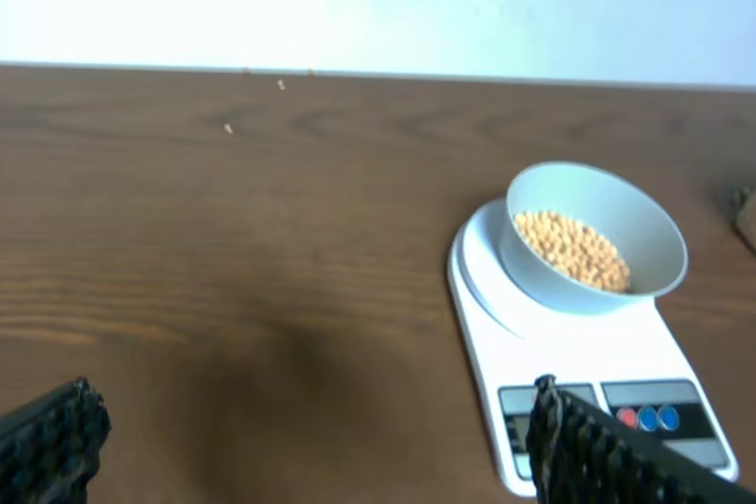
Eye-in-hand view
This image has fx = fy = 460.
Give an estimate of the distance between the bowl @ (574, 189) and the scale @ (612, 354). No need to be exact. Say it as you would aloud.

twelve centimetres

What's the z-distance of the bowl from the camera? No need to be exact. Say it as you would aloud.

thirty-four centimetres

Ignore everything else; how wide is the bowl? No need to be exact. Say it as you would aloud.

twelve centimetres

